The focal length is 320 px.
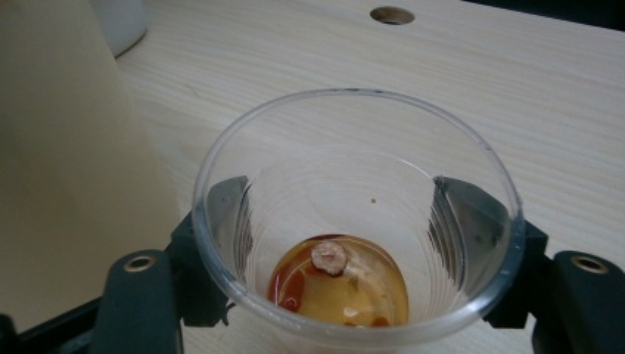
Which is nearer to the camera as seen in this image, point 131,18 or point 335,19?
point 131,18

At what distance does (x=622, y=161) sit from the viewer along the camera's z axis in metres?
0.210

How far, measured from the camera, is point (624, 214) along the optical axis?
182 mm

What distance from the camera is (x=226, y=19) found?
345 mm

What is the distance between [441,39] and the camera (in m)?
0.320

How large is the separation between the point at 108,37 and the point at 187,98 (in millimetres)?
99

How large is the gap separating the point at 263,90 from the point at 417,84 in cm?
12.8

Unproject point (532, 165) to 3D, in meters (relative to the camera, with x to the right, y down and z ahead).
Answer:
(0.143, -0.007, 0.206)

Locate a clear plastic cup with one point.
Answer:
[354,164]

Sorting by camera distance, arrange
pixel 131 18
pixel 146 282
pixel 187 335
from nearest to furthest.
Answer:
pixel 146 282, pixel 187 335, pixel 131 18

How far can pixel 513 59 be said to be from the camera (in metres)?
0.295

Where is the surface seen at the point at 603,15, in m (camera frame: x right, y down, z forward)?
(0.757, -0.418, 0.830)

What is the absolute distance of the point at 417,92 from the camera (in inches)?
10.19

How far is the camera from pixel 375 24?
0.340 m

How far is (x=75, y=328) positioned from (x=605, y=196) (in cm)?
25.6

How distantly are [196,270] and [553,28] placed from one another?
427 mm

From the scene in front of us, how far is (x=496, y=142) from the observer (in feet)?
0.723

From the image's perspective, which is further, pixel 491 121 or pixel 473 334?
pixel 491 121
